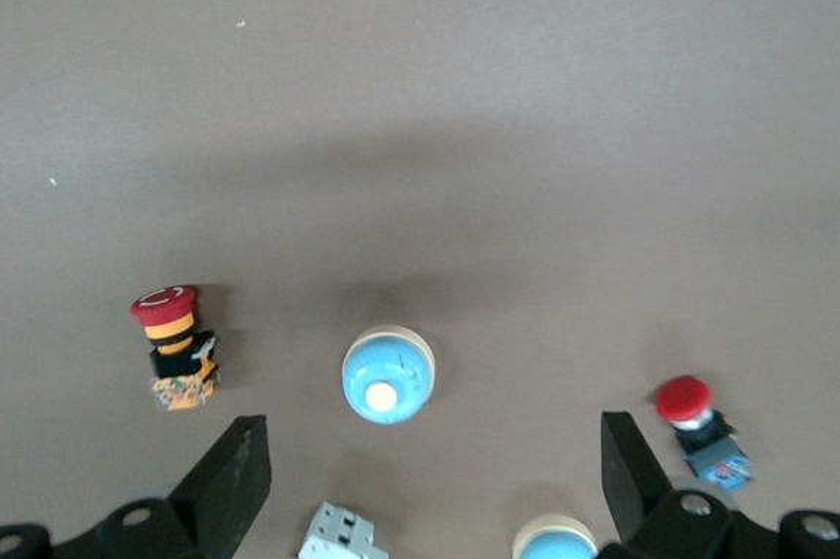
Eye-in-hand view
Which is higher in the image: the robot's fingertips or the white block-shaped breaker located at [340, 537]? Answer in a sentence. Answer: The robot's fingertips are higher in the image.
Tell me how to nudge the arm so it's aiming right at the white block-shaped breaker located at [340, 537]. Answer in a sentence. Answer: You point straight at the white block-shaped breaker located at [340, 537] after moving 3.2 inches to the left and 7.7 inches down.
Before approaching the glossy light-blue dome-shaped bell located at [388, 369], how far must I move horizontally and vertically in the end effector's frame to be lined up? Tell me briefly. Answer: Go 1.6 inches to the left and 2.4 inches down.
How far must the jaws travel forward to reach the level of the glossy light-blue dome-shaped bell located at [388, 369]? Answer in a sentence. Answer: The approach-axis offset between the TCP and the glossy light-blue dome-shaped bell located at [388, 369] is 7.7 inches.
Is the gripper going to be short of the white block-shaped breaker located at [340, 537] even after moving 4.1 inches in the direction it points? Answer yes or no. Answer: yes
